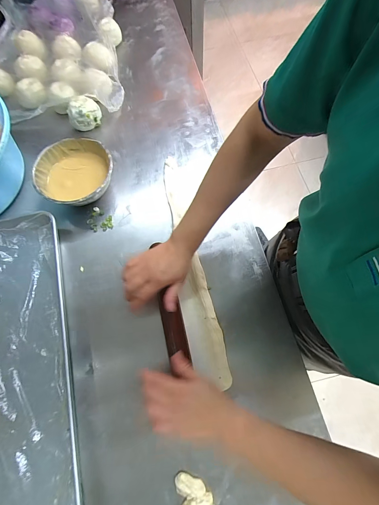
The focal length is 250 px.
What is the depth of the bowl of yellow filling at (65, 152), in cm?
56.1
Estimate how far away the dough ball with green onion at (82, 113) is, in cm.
63.8
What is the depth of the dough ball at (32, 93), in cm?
67.1
